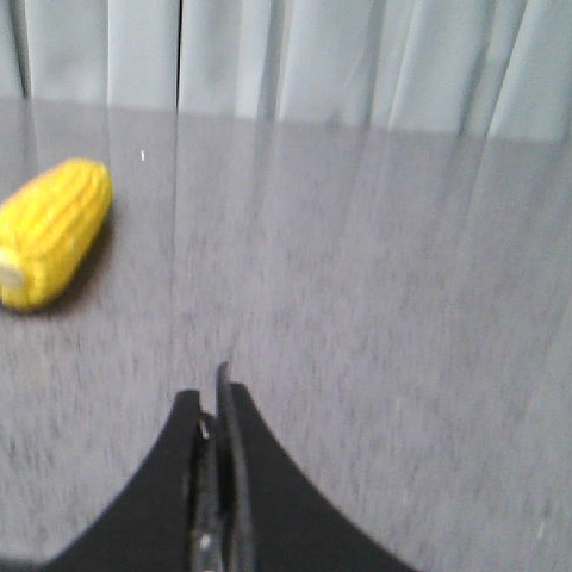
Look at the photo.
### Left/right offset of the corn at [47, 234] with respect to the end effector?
8cm to the left

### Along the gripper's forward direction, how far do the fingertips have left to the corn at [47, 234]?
19cm

